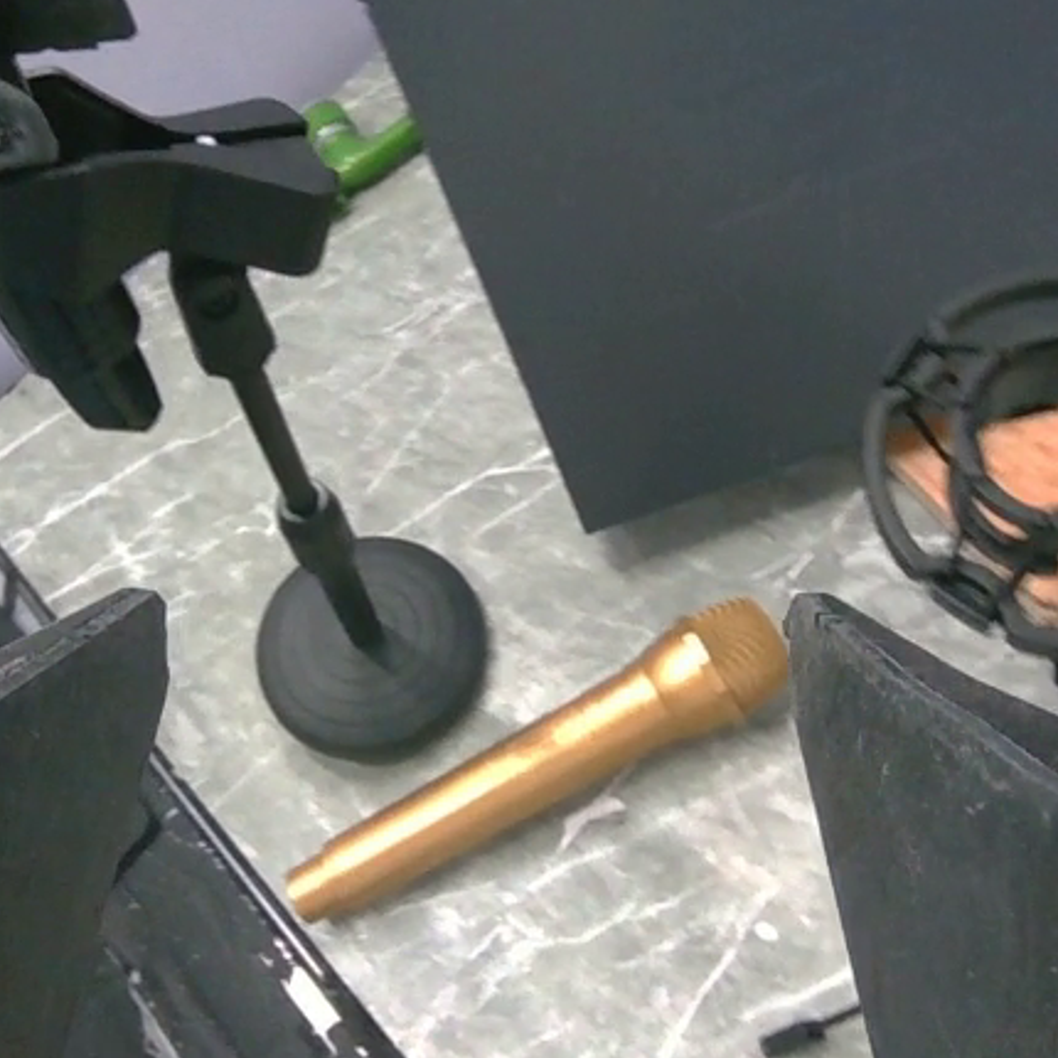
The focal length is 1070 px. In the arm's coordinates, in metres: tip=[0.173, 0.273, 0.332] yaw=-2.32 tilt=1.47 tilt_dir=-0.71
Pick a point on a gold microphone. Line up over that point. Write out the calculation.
Gold microphone: pixel (704, 672)
Spot straight below the gripper: (770, 980)
Error right in the picture ≈ -0.006 m
Error up in the picture ≈ 0.106 m
Picture right, in the arm's axes = (cos(yaw), sin(yaw)) = (cos(-2.32), sin(-2.32)) = (-0.681, -0.732)
Picture up, in the arm's axes = (-sin(yaw), cos(yaw)) = (0.732, -0.681)
Move = error right * picture right + error up * picture up = -0.006 * (-0.681, -0.732) + 0.106 * (0.732, -0.681) = (0.082, -0.068) m
New position = tip + move = (0.173, 0.273) + (0.082, -0.068) = (0.255, 0.205) m
Distance to move = sqrt(0.082^2 + (-0.068)^2) = 0.107 m
Lined up before moving (within 0.02 m)? 0.107 >= 0.02, so no
